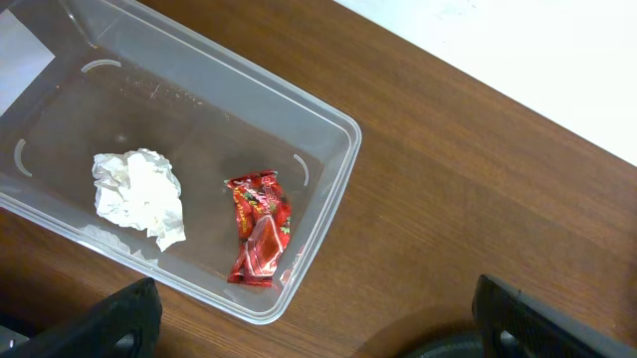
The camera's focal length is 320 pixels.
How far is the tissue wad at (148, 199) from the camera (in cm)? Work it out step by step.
True size ~ 8.1 cm
Edges: (95, 205), (179, 197)
Size in pixels = sqrt((179 - 95)**2 + (205 - 197)**2) = 84 px
Depth = focal length * true size / size in pixels = 320 * 8.1 / 84 = 30.9 cm
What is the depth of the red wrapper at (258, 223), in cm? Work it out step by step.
True size ~ 10.9 cm
Edges: (258, 173), (260, 286)
Size in pixels = sqrt((260 - 258)**2 + (286 - 173)**2) = 113 px
Depth = focal length * true size / size in pixels = 320 * 10.9 / 113 = 30.9 cm
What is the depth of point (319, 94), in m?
0.40
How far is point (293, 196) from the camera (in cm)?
36.1
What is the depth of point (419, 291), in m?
0.36
